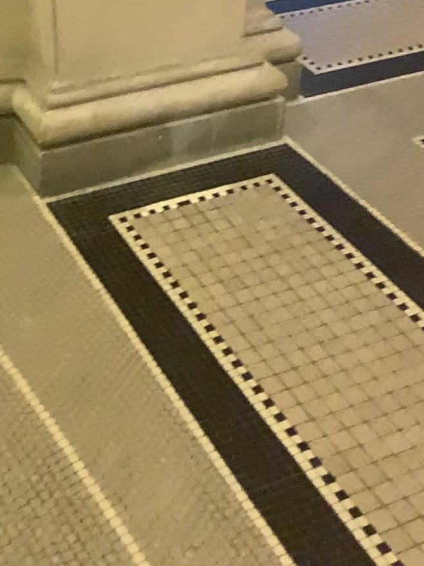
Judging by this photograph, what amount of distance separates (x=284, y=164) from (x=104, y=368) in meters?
0.92

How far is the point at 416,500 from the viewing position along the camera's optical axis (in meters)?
1.89

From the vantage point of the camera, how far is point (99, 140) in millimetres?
2611

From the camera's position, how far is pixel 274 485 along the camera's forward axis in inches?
74.3

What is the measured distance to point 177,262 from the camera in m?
2.40

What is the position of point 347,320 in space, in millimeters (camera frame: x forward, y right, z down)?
(2260, 289, 77)

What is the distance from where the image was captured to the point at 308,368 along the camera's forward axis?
2130 millimetres

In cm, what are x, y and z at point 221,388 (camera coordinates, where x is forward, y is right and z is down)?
(207, 2, 20)

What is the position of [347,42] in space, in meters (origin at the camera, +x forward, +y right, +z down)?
(3.41, 0.46, -0.80)

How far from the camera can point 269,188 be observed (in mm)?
2657

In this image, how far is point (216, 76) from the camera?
8.85 feet

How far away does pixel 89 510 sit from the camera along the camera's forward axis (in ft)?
5.97

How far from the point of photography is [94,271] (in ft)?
7.70
